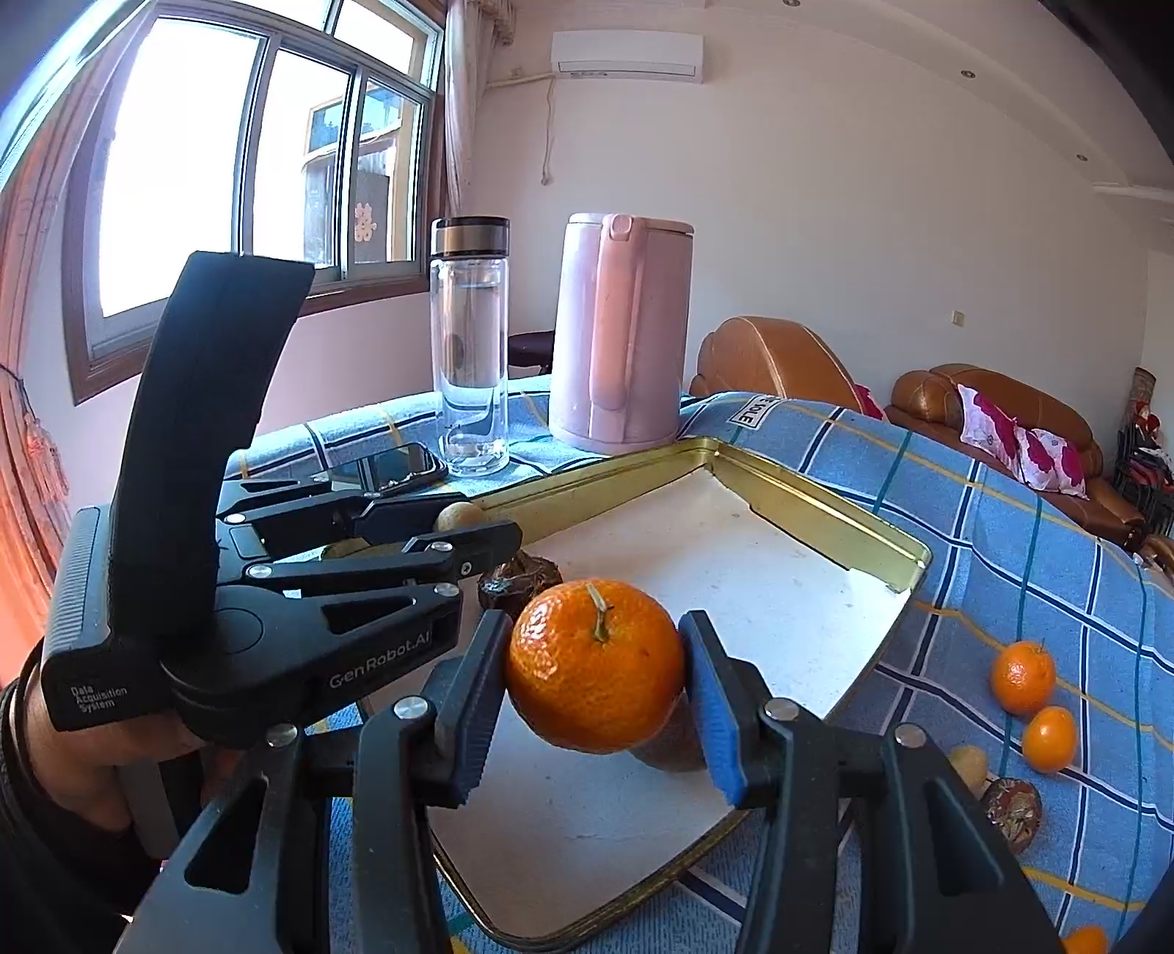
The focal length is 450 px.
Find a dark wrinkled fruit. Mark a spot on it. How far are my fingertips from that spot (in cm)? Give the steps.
Where the fingertips would meet: pixel (595, 629), depth ≈ 12.9 cm
Dark wrinkled fruit: pixel (520, 576), depth ≈ 21.2 cm
Ahead = object depth − fingertip depth = 21.2 − 12.9 = 8.3 cm
Right of the fingertips ≈ -3.5 cm
Down from the fingertips ≈ -0.2 cm
Distance = √(ahead² + right² + down²) = √(8.3² + (-3.5)² + (-0.2)²) = 9.0 cm
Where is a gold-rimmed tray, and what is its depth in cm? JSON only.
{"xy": [902, 543], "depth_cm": 22.9}
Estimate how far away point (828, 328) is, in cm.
212.9
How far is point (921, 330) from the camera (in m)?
1.980
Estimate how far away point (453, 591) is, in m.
0.120
